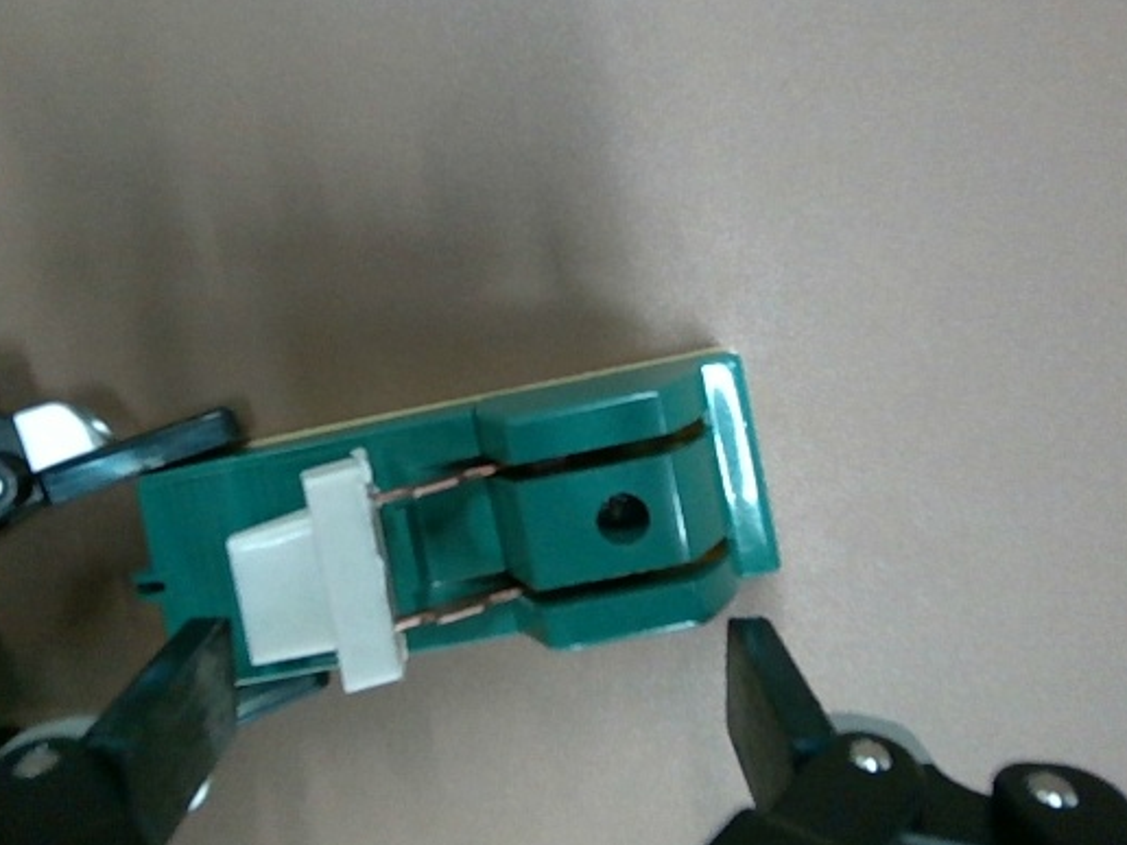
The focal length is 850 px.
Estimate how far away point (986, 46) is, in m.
0.182
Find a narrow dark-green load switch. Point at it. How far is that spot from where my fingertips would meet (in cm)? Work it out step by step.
Where the fingertips would meet: pixel (480, 647), depth ≈ 16.4 cm
Narrow dark-green load switch: pixel (577, 512), depth ≈ 14.2 cm
Forward = object depth - fingertip depth = 14.2 - 16.4 = -2.2 cm
Right of the fingertips ≈ 1.8 cm
Down from the fingertips ≈ -3.1 cm
Total distance = √(forward² + right² + down²) = √((-2.2)² + 1.8² + (-3.1)²) = 4.2 cm
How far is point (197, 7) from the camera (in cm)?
18.6
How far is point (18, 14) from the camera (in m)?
0.187
